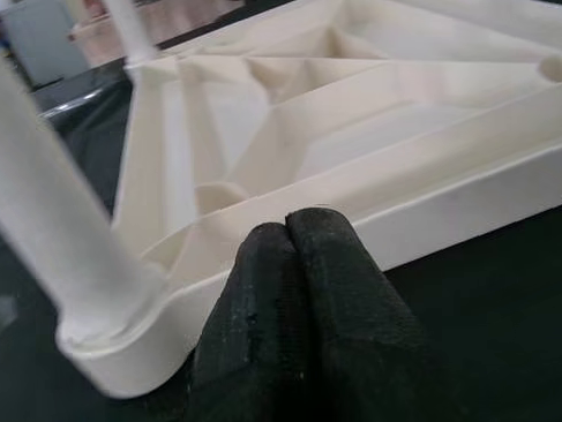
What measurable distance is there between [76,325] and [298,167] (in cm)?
15.1

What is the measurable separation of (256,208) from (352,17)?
333 millimetres

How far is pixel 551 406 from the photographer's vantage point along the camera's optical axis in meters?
0.157

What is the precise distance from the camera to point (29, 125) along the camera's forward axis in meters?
0.155

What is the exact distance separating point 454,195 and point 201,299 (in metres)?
0.113

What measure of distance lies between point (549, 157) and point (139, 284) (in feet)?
0.579

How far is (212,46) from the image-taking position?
1.528 feet

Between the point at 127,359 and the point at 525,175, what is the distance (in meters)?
0.178

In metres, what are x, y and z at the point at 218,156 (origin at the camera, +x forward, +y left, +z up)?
(0.308, 0.041, 0.036)

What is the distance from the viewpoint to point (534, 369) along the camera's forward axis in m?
0.167

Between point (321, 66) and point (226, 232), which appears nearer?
point (226, 232)

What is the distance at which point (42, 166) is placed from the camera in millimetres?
159

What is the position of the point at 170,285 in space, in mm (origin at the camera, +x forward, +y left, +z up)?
(202, 47, -32)

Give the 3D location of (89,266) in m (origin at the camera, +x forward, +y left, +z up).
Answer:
(0.179, 0.073, -0.021)

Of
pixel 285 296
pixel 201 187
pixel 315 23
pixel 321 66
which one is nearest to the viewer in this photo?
pixel 285 296

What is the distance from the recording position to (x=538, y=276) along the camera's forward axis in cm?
19.1

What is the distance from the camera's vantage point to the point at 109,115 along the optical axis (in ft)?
1.649

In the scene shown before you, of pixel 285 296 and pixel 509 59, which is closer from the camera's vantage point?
pixel 285 296

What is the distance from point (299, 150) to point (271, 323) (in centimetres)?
24.0

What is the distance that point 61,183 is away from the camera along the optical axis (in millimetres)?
165

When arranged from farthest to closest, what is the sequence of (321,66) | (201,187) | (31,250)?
(321,66)
(201,187)
(31,250)

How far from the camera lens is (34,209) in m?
0.160

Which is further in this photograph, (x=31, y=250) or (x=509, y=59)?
(x=509, y=59)
